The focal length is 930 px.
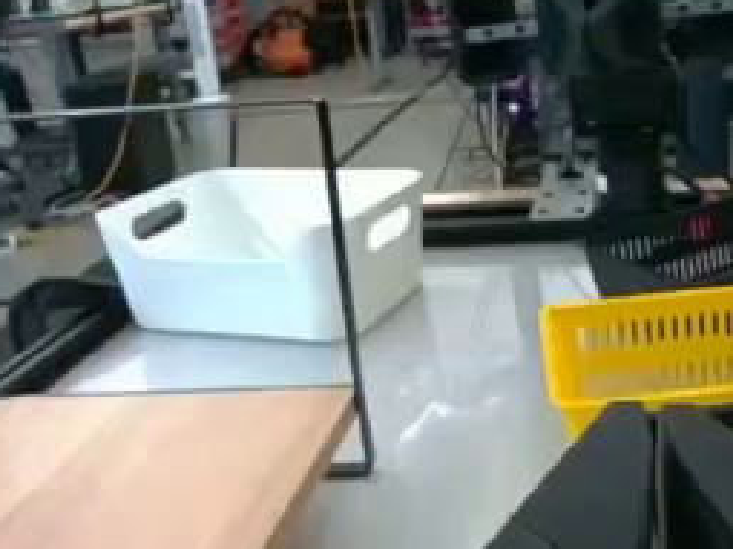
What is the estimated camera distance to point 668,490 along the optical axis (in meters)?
0.087

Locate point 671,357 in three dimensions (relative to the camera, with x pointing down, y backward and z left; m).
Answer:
(0.048, -0.515, -0.175)

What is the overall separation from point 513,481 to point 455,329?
0.191 metres

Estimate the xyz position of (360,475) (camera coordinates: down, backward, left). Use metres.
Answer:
(0.102, -0.484, 0.001)

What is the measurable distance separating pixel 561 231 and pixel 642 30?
0.253 m

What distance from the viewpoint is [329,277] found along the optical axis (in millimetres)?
641

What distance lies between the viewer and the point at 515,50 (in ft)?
1.921

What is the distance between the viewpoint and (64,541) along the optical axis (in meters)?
0.401

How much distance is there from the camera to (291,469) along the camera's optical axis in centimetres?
41.4

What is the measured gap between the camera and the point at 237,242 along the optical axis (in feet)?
2.562

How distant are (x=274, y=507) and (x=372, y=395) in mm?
174

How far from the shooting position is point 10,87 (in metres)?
3.920

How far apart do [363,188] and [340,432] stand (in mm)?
290

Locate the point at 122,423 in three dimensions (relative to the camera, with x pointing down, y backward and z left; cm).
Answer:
(7.2, -48.4, 11.4)

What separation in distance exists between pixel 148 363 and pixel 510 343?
248mm

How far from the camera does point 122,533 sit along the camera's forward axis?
1.309ft

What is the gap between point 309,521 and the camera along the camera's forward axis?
0.456 m
